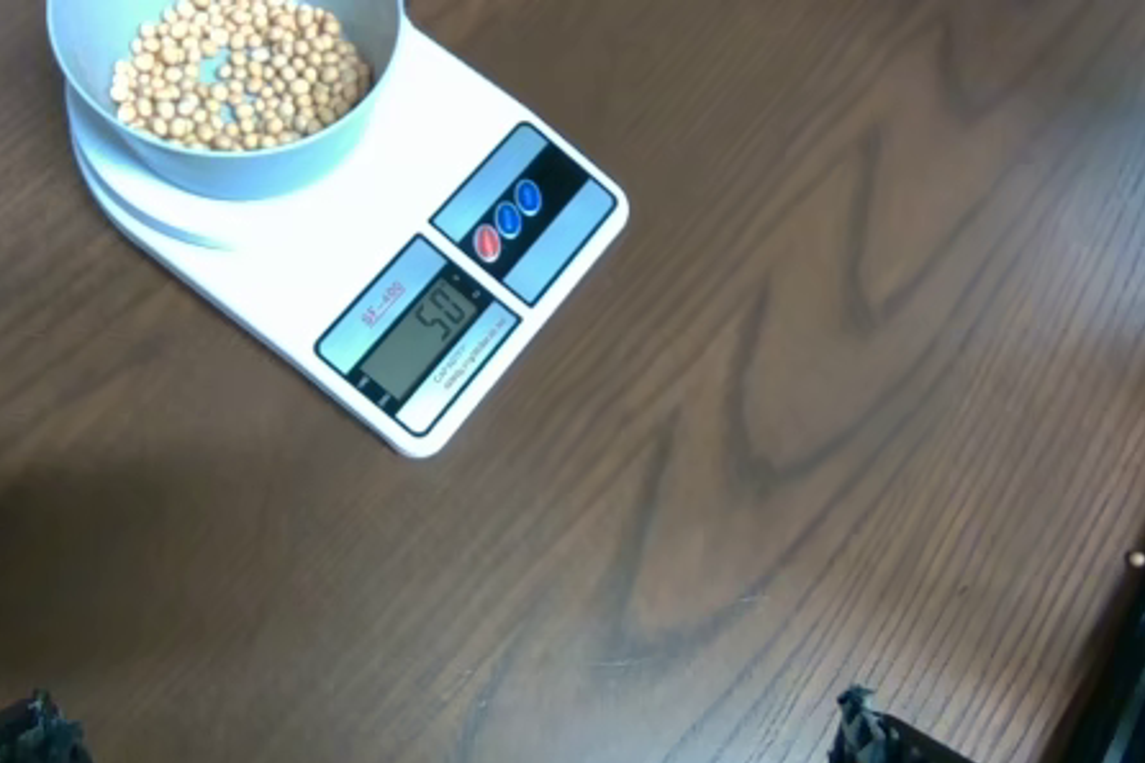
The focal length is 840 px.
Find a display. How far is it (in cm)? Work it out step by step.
Position in the image: (432, 324)
Edge pixels: (380, 383), (461, 290)
Apparent size = √((461 − 380)² + (383 − 290)²) = 123 px
Physical size ≈ 5.2 cm
Distance = focal length × physical size / apparent size = 840 × 5.2 / 123 = 35.5 cm
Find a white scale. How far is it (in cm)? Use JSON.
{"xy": [340, 265], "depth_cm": 33.0}
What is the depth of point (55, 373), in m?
0.33
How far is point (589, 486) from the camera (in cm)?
34.2
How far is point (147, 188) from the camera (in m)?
0.31
